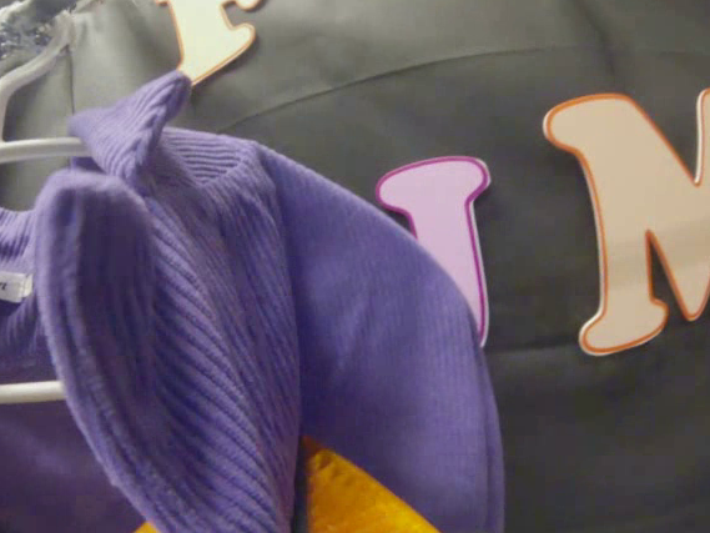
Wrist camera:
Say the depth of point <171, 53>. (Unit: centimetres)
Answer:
53 centimetres
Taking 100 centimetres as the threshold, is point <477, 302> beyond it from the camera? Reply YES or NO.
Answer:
NO
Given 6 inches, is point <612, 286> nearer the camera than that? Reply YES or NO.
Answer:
NO
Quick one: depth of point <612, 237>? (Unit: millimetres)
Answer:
354 millimetres
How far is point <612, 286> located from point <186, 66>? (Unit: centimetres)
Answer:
68 centimetres
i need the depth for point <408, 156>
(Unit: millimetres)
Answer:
431 millimetres
